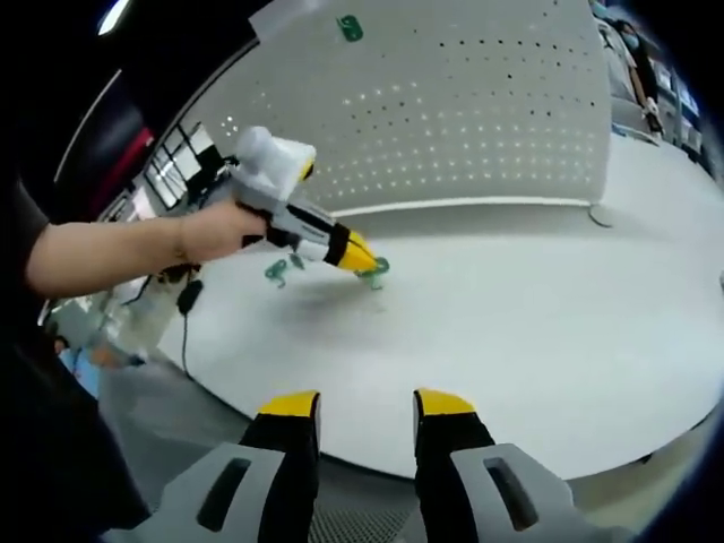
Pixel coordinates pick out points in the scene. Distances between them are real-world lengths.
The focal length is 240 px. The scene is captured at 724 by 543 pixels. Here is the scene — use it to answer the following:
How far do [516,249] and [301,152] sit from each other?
0.894 feet

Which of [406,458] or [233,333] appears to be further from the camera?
[233,333]

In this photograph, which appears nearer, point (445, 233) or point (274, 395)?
point (274, 395)

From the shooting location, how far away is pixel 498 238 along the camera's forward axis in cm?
28.5

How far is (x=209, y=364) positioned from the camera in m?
0.316

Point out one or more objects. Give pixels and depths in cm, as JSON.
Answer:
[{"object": "hook", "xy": [377, 269], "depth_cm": 28.3}, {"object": "table", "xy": [543, 351], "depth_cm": 17.5}, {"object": "pegboard", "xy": [475, 102], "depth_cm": 22.5}]

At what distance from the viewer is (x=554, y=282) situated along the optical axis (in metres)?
0.213

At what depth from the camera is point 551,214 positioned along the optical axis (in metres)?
0.275

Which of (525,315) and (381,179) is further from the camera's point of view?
(381,179)

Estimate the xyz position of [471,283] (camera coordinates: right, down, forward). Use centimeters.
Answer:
(12.0, 0.3, 25.7)

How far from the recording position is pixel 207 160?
213.8 centimetres

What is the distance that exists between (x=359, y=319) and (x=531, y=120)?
355 millimetres

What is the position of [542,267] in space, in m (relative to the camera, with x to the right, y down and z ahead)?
(0.211, -0.015, 0.231)

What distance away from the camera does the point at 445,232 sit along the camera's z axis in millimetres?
328

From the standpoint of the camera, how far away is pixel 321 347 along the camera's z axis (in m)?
0.272

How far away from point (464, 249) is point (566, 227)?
169 millimetres

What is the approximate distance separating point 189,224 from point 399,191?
0.319m

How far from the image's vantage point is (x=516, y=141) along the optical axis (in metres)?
0.245
